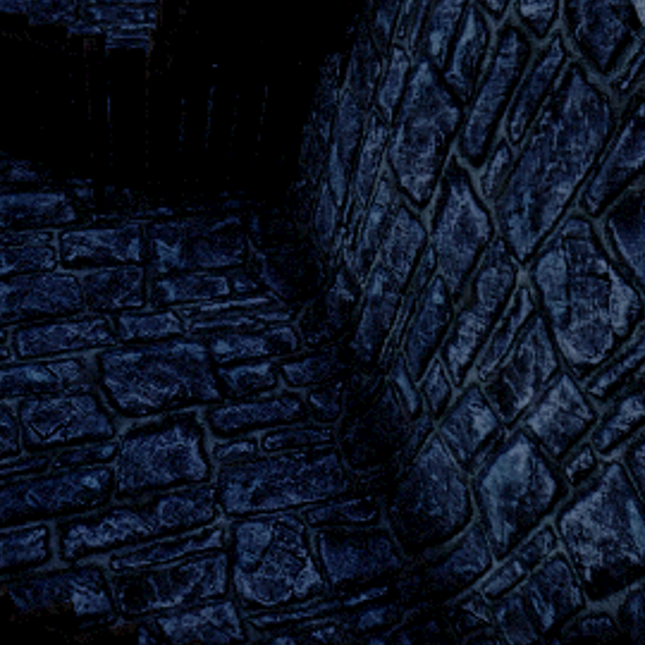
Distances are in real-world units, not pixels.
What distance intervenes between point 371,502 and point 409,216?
2756 mm

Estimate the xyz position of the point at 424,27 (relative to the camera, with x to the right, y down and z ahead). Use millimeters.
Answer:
(764, -2211, 5835)

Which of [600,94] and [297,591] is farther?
[297,591]

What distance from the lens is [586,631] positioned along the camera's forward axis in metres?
4.87

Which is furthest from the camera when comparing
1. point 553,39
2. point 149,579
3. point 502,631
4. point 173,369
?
point 173,369

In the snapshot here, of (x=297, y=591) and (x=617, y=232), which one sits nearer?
(x=617, y=232)

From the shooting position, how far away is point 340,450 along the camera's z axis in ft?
24.9

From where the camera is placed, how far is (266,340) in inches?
324

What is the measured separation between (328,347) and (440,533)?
2.42m

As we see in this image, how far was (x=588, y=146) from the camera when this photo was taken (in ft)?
14.1

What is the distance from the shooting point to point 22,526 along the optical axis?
6547 millimetres

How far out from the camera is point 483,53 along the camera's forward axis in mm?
5138

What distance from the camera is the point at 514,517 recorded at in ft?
18.1

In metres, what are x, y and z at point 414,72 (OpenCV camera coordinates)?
(0.72, -1.95, 6.06)

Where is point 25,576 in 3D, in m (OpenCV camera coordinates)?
(-2.47, 2.12, 6.30)

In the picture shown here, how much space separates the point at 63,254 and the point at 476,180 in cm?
493

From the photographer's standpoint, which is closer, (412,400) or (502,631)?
(502,631)

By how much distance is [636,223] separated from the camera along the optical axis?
13.2 ft

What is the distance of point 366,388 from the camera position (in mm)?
7756

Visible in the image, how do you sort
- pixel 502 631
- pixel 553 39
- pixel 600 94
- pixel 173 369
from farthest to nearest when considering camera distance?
pixel 173 369
pixel 502 631
pixel 553 39
pixel 600 94

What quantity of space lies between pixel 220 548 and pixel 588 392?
3695 mm

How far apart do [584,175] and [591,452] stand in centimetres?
165

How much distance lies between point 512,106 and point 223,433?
416 cm
